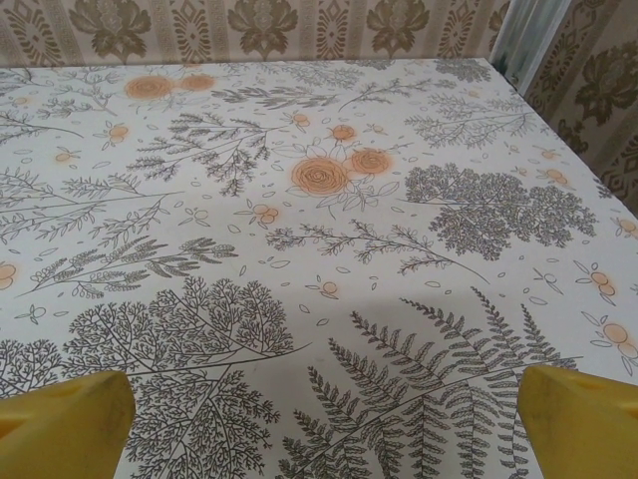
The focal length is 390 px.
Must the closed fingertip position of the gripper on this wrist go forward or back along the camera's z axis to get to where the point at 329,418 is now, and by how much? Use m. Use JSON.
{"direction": "forward", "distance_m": 0.078}

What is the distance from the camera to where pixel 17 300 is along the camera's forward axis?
197mm

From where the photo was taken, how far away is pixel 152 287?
0.682 ft

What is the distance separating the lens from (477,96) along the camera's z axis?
1.196 ft

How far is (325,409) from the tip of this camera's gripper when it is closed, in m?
0.090

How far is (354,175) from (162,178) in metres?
0.132

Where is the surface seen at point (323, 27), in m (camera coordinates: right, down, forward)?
(0.002, -0.221, 0.403)

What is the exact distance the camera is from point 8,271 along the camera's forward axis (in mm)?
208

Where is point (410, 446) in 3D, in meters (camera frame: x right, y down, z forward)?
(0.038, 0.089, 0.166)

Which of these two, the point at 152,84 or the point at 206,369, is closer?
the point at 206,369

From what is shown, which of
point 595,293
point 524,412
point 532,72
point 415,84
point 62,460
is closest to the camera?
point 62,460

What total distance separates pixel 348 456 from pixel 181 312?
106 mm

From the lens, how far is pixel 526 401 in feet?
0.299

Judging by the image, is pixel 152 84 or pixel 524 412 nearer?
pixel 524 412

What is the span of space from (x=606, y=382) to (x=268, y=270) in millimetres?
167

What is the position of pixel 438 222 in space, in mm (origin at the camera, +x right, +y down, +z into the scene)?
(76, -11, 254)

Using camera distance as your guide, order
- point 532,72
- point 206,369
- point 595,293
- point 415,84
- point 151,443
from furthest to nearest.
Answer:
1. point 532,72
2. point 415,84
3. point 595,293
4. point 206,369
5. point 151,443

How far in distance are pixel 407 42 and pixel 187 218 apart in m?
0.332

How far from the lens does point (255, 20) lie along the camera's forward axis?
0.386 m

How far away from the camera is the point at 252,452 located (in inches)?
6.33

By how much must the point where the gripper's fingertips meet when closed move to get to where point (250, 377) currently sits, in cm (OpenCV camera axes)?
(-3.4, 2.9, 8.7)

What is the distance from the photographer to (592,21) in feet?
1.196

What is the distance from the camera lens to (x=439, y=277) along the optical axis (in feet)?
0.738

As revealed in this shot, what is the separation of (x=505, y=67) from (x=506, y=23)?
4.6 centimetres

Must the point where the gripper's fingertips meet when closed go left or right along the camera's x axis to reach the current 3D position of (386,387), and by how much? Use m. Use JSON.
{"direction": "right", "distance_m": 0.029}

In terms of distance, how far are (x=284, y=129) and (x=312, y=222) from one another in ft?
0.332

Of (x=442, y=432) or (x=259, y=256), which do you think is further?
(x=259, y=256)
